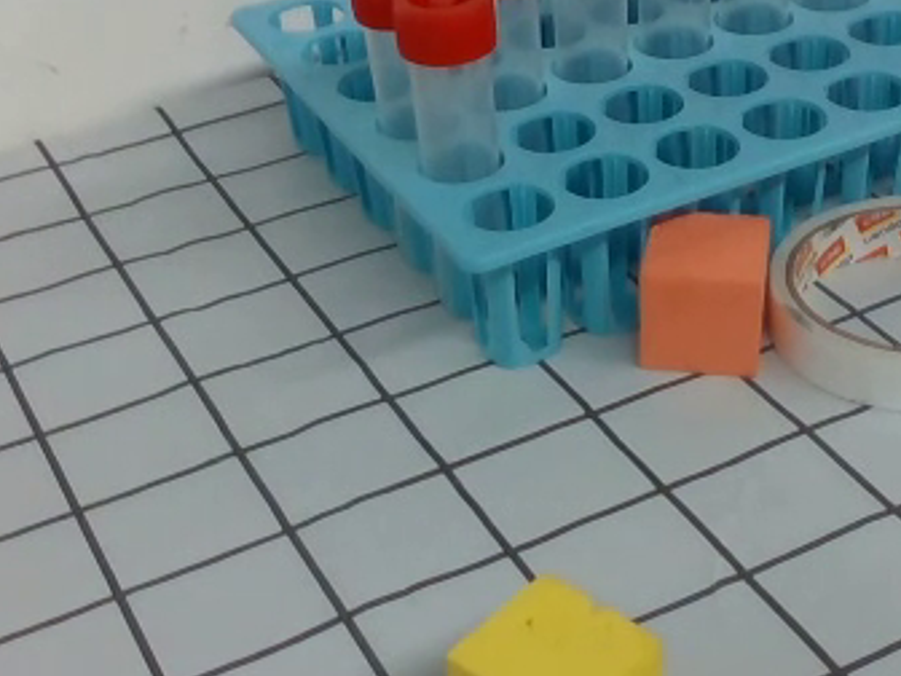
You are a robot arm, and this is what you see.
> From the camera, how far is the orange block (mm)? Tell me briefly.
Roughly 479 mm from the viewpoint.
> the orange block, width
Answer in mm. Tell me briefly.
I'd put it at 37 mm.
